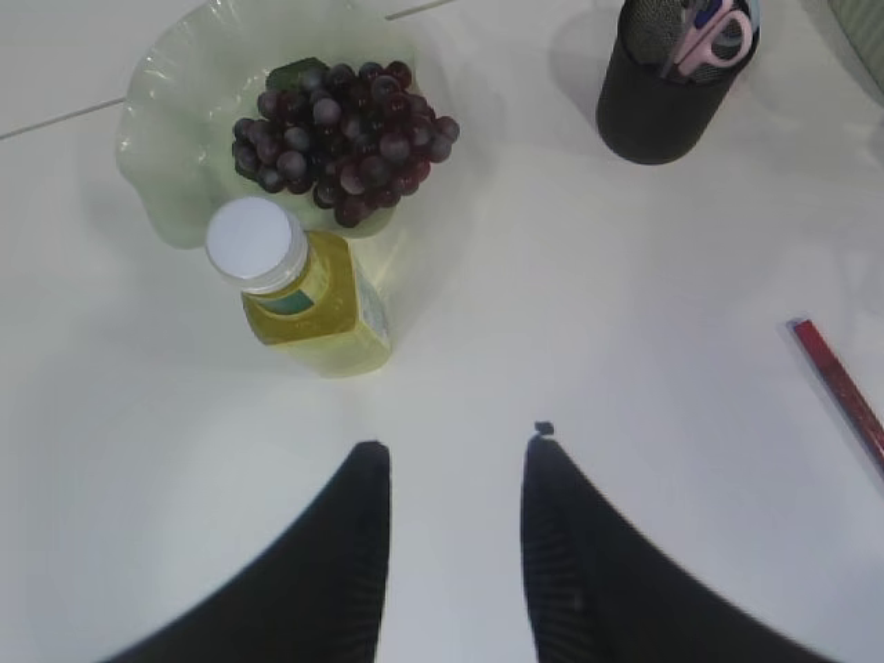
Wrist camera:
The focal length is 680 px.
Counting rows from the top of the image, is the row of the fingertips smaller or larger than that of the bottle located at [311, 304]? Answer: larger
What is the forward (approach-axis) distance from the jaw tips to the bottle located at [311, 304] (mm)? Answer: 219
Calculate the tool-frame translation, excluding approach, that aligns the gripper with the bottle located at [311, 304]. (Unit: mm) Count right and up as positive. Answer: (-70, -44)
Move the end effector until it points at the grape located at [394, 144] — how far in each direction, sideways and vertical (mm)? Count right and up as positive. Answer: (-35, 22)
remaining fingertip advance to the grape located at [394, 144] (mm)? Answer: 321
